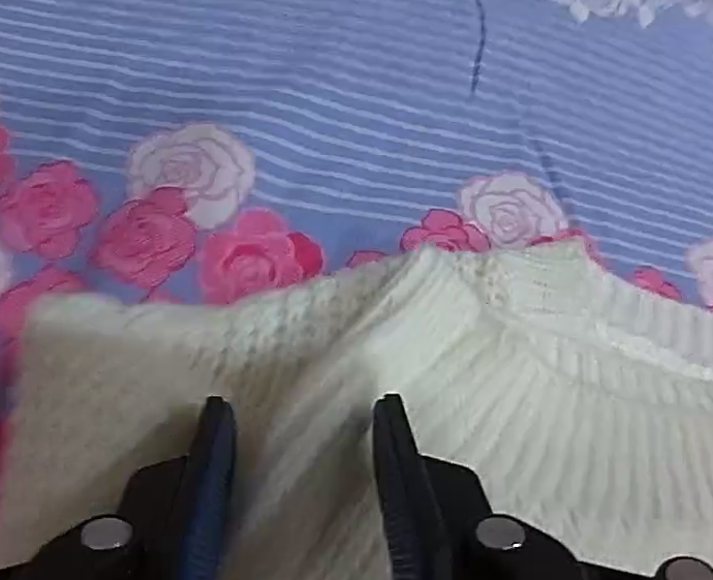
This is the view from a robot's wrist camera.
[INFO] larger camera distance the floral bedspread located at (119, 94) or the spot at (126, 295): The floral bedspread located at (119, 94).
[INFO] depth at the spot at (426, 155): 20.6 centimetres.
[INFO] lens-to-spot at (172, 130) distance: 18.8 centimetres.
